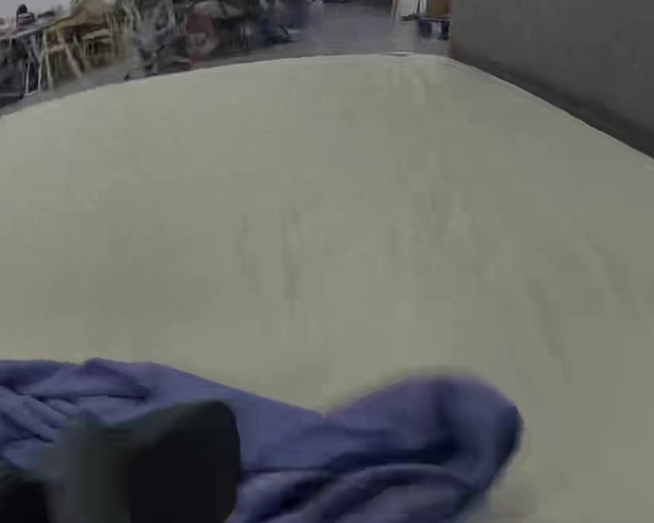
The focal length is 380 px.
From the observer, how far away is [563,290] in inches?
12.09

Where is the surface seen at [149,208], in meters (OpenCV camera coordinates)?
(-0.234, -0.059, 0.471)

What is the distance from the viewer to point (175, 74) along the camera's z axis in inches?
42.49

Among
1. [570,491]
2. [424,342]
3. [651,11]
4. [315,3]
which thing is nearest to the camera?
[570,491]

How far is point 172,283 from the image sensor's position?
365 millimetres

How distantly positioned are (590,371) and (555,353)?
32 mm

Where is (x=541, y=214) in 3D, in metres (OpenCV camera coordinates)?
(0.255, -0.054, 0.403)

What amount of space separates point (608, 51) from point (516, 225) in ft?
1.76

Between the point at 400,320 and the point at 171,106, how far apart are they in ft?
2.51

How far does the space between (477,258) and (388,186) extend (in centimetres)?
16.6

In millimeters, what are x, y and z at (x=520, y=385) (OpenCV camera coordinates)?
(134, 95, 245)

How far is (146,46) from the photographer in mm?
2956

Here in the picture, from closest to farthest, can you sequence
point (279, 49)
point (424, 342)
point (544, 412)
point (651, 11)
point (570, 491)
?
point (570, 491), point (544, 412), point (424, 342), point (651, 11), point (279, 49)

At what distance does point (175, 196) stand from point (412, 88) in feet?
2.00

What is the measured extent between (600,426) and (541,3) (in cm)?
94.5

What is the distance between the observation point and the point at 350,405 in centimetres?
24.6

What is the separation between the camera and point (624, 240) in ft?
1.14

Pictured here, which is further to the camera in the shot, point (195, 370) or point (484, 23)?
point (484, 23)

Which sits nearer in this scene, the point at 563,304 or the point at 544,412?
the point at 544,412

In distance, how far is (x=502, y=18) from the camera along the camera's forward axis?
2.733 ft

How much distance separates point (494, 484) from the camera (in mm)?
195

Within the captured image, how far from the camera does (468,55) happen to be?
3.409 ft

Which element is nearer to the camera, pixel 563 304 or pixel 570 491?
pixel 570 491
